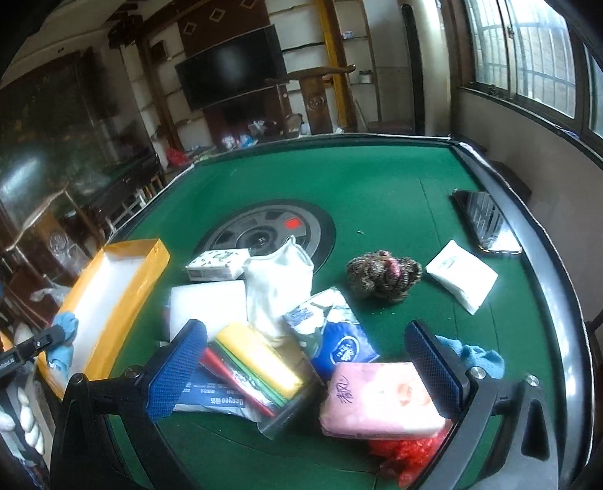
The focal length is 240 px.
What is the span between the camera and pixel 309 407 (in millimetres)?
169

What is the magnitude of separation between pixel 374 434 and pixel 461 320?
15.5 centimetres

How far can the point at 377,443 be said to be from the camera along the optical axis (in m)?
0.116

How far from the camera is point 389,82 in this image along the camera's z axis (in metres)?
1.627

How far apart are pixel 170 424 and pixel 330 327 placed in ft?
0.665

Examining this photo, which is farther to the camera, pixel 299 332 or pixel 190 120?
pixel 190 120

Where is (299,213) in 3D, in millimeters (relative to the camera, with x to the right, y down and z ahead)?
(-3, -53, 395)

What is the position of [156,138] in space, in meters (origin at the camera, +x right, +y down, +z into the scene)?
(-1.937, -1.453, 2.483)

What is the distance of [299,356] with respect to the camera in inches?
7.26

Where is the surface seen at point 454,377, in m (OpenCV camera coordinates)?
(0.052, 0.044, 0.058)

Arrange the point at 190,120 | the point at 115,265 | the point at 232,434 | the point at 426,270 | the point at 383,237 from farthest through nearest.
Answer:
the point at 190,120 → the point at 115,265 → the point at 383,237 → the point at 426,270 → the point at 232,434

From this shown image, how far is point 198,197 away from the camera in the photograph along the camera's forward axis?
546mm

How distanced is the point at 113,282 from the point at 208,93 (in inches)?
96.60

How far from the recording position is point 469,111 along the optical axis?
4.006 ft

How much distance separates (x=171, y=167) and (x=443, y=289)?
300.6cm

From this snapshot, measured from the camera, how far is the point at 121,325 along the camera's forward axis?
0.245 m

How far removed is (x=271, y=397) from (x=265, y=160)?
23.38 inches

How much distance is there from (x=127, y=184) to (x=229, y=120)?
1.367 metres

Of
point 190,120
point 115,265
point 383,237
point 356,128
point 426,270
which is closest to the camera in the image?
point 426,270

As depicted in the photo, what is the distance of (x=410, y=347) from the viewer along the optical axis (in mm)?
94

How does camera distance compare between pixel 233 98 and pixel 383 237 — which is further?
pixel 233 98

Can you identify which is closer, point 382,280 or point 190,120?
point 382,280

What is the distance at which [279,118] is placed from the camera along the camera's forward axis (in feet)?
7.261
